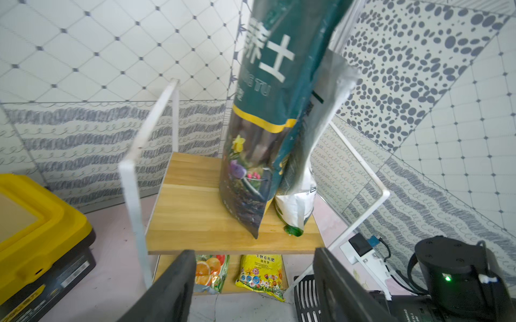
To reach the cactus-print fertilizer bag @ (291, 27), the hand has to go right.
Moving straight along its axis, the tool tip reaches the level of the cactus-print fertilizer bag @ (291, 27) after 11.1 cm.
Aligning the fingers with the cactus-print fertilizer bag @ (291, 27), as seen in the wrist camera, takes a vertical move of 11.0 cm up.
